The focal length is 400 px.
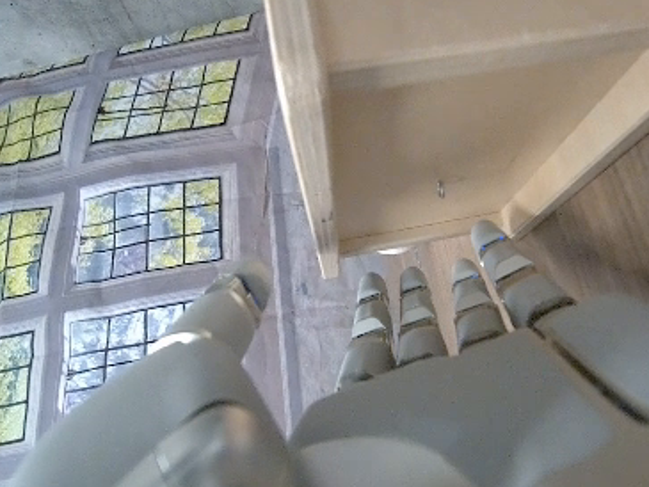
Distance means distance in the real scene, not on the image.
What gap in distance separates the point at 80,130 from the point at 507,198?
0.962 m

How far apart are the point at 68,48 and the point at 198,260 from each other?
807 mm

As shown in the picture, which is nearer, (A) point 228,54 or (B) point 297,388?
(B) point 297,388

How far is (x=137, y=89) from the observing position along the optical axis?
944 millimetres

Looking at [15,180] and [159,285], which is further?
[15,180]

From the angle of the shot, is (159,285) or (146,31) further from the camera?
(146,31)

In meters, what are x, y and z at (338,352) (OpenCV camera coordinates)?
(0.028, 0.176, 0.682)

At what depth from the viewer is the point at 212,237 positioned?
0.769 metres

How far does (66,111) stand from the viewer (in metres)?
0.940

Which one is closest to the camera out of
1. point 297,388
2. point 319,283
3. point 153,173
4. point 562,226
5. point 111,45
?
point 562,226

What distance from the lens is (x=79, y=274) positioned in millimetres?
776

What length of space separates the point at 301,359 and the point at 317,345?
0.035 metres

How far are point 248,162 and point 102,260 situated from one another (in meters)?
0.318

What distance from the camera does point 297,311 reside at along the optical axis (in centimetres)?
71.0

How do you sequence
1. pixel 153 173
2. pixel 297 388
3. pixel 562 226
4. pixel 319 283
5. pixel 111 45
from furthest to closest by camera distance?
pixel 111 45
pixel 153 173
pixel 319 283
pixel 297 388
pixel 562 226

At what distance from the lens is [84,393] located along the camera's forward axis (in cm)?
69.1

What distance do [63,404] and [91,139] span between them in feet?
1.618

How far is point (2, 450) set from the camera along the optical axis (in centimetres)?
68.8

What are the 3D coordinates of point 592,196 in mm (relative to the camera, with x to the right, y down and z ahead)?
(107, -17, 148)

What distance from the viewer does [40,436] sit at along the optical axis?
67.9cm

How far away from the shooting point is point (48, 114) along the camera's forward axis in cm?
94.5

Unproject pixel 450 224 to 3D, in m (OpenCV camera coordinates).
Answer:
(0.068, -0.009, 0.205)

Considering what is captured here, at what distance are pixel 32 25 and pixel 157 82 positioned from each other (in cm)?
43.6
